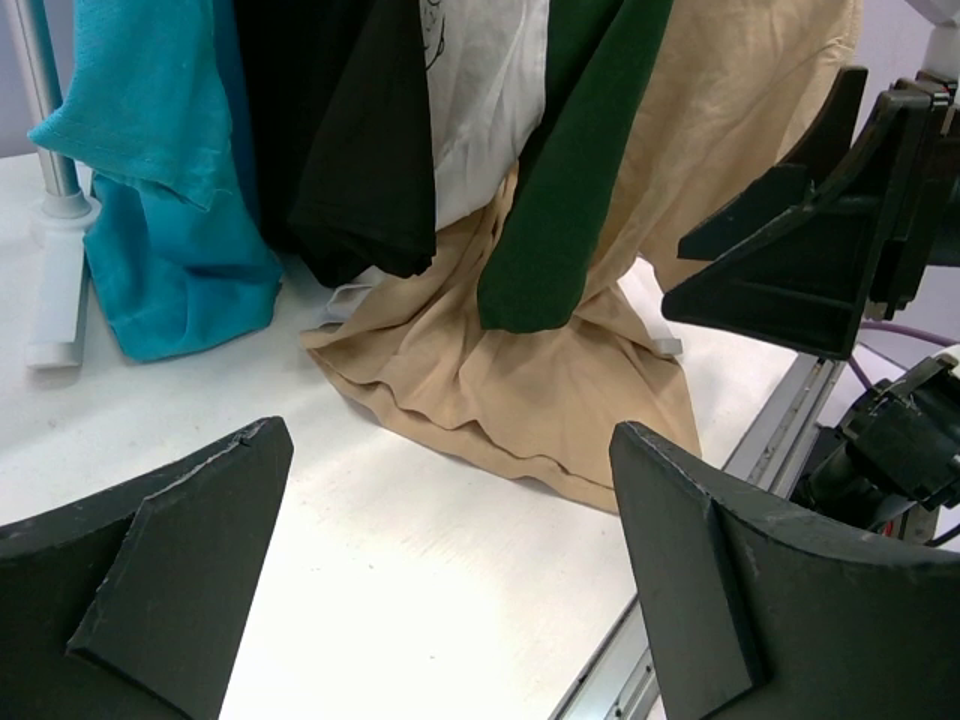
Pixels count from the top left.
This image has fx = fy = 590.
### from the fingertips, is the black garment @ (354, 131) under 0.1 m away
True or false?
False.

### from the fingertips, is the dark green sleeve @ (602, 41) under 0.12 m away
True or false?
False.

